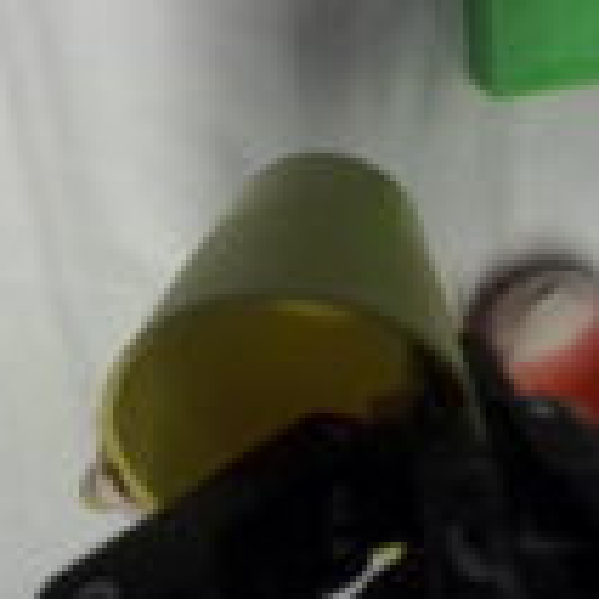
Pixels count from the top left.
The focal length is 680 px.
Input: I'd like to know the distance between point (251, 59) and the green square block at pixel (550, 14).
1) 5 in
2) 11 in
3) 3 in
Output: 1
Input: For this photo, is the green square block at pixel (550, 14) or point (42, 324) closer to the camera?
1) the green square block at pixel (550, 14)
2) point (42, 324)
Output: 1
Input: i need the depth for point (517, 313)
1) 13 in
2) 23 in
3) 41 in
4) 74 in
Output: 1
Input: What's the distance to point (500, 291) from the camera position?
1) 9 in
2) 14 in
3) 23 in
4) 5 in
Output: 2
Input: What's the depth to point (251, 59)?
1) 13 in
2) 6 in
3) 27 in
Output: 1
Input: Which is more close to camera, point (296, 364) or point (81, 375)?
1) point (296, 364)
2) point (81, 375)
Output: 1
